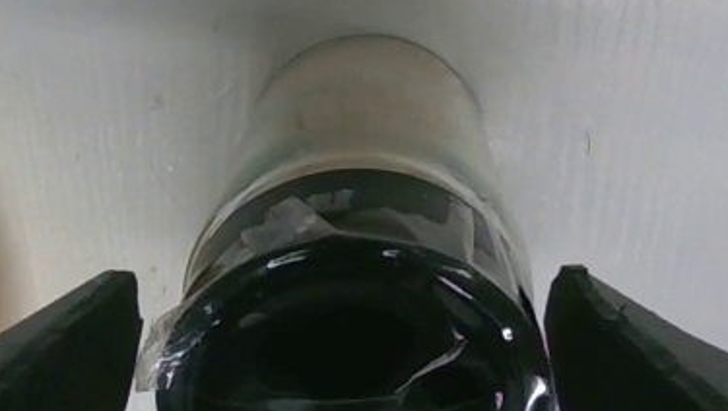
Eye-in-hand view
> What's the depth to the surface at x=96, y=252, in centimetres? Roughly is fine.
Looking through the camera, the surface at x=96, y=252 is about 25 centimetres away.
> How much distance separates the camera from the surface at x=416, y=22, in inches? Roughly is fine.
The camera sees the surface at x=416, y=22 at a depth of 8 inches.
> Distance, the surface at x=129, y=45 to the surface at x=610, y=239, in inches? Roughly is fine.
As the crow flies, the surface at x=129, y=45 to the surface at x=610, y=239 is 6 inches.
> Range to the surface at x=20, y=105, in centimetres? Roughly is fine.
The surface at x=20, y=105 is at a depth of 23 centimetres.
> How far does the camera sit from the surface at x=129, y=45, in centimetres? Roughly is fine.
The surface at x=129, y=45 lies at roughly 22 centimetres from the camera.
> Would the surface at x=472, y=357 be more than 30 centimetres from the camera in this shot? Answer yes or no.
No.
